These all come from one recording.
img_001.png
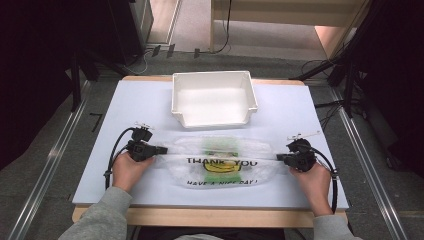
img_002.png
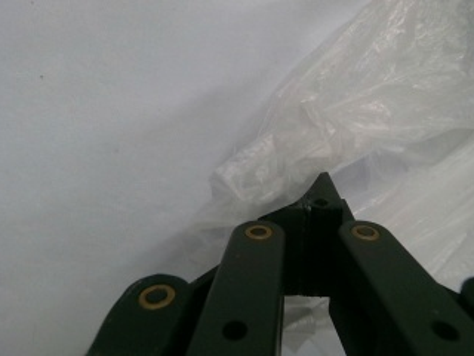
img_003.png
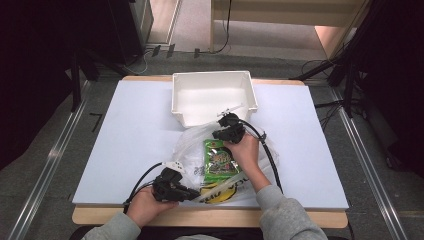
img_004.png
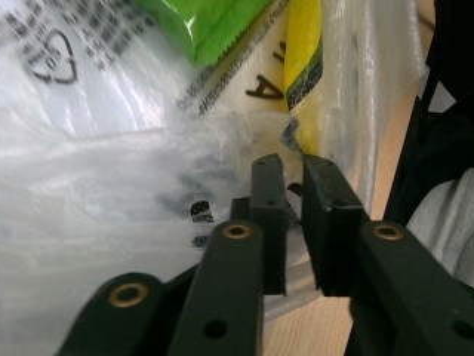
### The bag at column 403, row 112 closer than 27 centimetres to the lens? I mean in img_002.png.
yep

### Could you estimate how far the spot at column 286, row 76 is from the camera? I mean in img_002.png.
Its depth is about 11.2 centimetres.

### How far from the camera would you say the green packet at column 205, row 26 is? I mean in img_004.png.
About 10.8 centimetres.

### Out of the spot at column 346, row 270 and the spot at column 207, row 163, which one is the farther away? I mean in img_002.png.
That's the spot at column 207, row 163.

